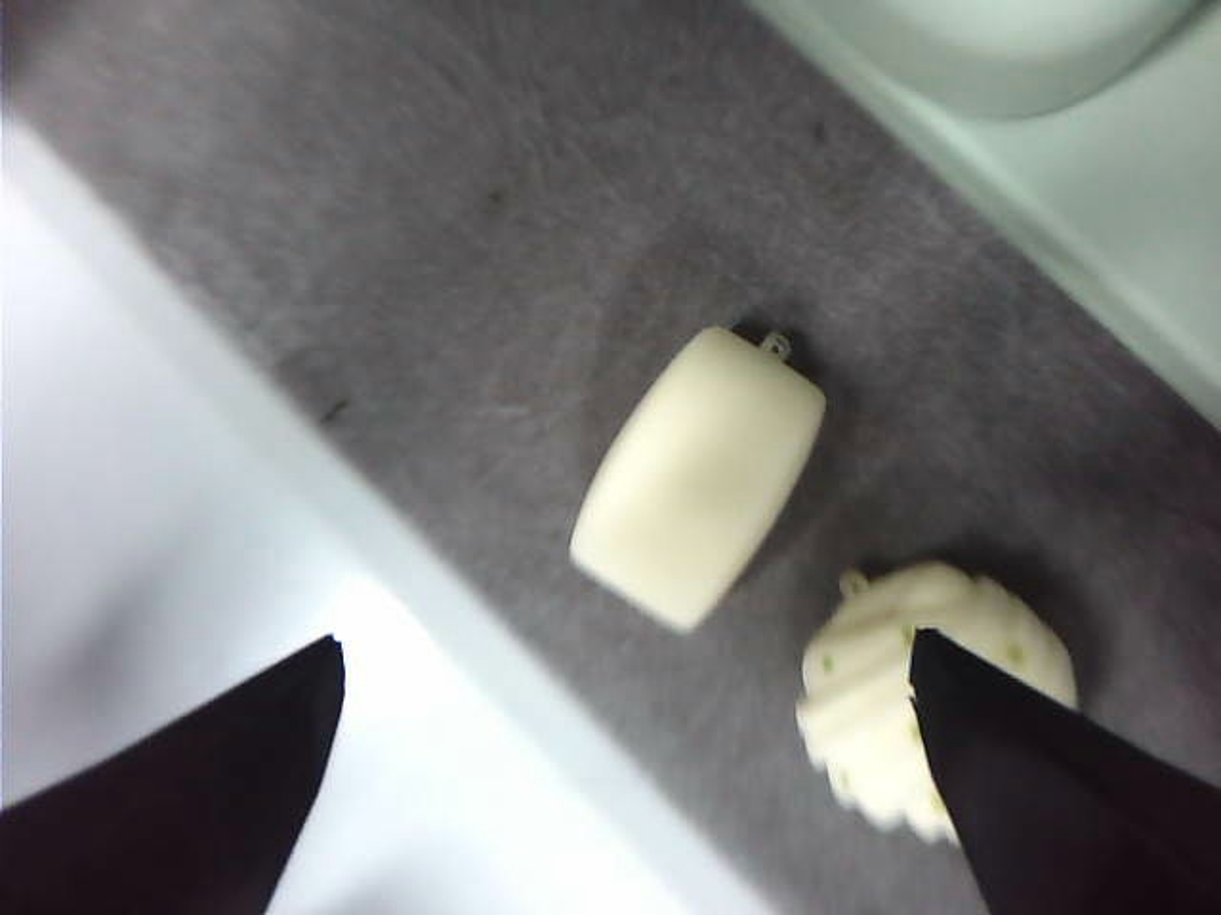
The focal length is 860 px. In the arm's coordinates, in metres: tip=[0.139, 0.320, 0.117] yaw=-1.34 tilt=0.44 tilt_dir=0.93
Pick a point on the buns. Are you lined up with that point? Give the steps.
Buns: pixel (701, 479)
Where the gripper would land: (707, 587)
Error right in the picture ≈ -0.001 m
Error up in the picture ≈ 0.023 m
Picture right, in the arm's axes = (cos(yaw), sin(yaw)) = (cos(-1.34), sin(-1.34)) = (0.229, -0.973)
Picture up, in the arm's axes = (-sin(yaw), cos(yaw)) = (0.973, 0.229)
Move = error right × picture right + error up × picture up = -0.001 × (0.229, -0.973) + 0.023 × (0.973, 0.229) = (0.022, 0.006) m
New position = tip + move = (0.139, 0.320) + (0.022, 0.006) = (0.161, 0.326) m
Length of the move = √(0.022² + 0.006²) = 0.023 m
Lined up (within 0.02 m)? 0.023 ≥ 0.02, so no
